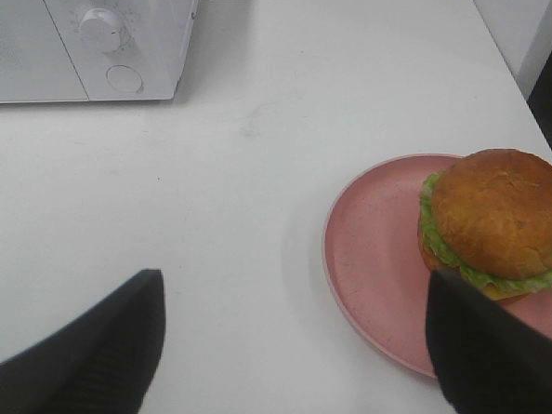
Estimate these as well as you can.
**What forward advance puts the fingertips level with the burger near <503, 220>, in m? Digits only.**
0.178

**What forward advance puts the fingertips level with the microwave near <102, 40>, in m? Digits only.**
0.355

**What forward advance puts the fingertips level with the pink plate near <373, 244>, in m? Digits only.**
0.251

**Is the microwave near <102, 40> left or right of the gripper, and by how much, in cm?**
17.4 to the left

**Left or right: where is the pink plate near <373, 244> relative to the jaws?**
right

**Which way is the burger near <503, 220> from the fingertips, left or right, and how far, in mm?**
142 to the right

